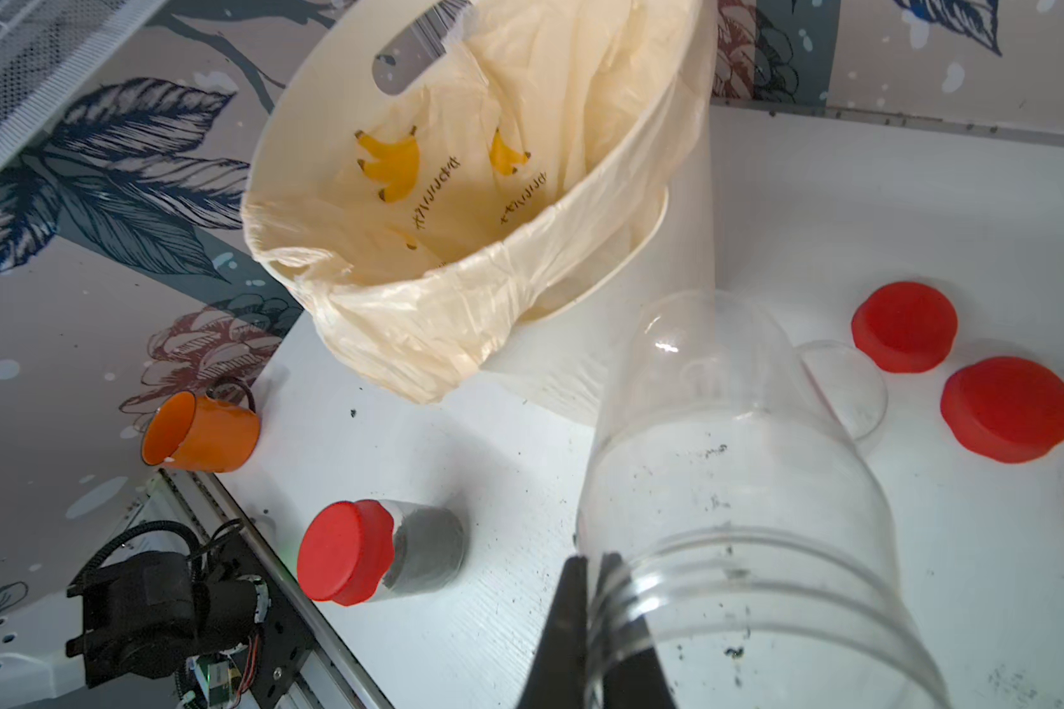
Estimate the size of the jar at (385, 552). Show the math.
Physical size ≈ 13.6 cm
Endpoints: (299, 552), (463, 552)
Size in pixels = 463 - 299 = 164 px
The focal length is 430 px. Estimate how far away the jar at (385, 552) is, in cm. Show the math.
Depth = focal length × physical size / size in pixels = 430 × 13.6 / 164 = 35.7 cm
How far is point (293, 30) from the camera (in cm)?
60.3
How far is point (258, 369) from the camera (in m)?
0.704
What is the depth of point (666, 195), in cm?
19.5
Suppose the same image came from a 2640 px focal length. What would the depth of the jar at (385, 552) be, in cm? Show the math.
Depth = focal length × physical size / size in pixels = 2640 × 13.6 / 164 = 218.9 cm
